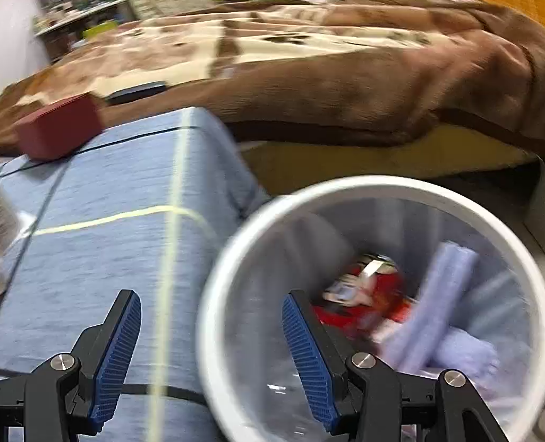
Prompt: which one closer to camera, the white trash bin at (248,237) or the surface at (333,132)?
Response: the white trash bin at (248,237)

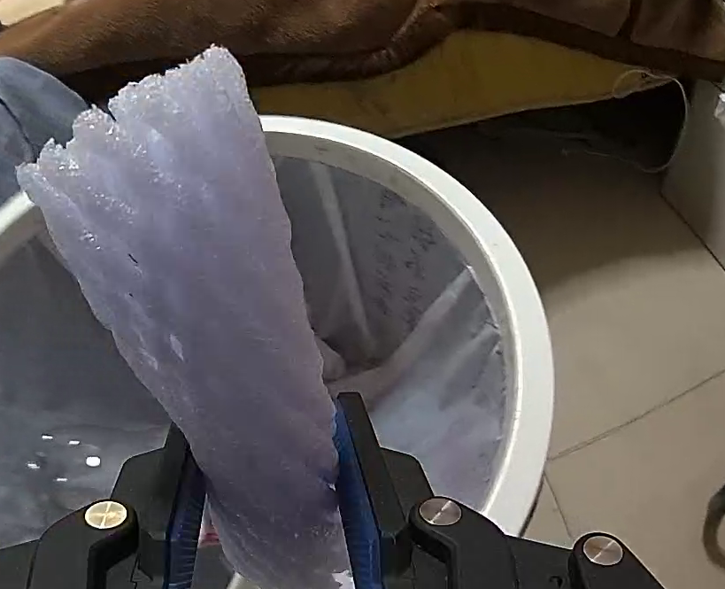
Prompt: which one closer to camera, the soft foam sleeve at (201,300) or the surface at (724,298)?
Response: the soft foam sleeve at (201,300)

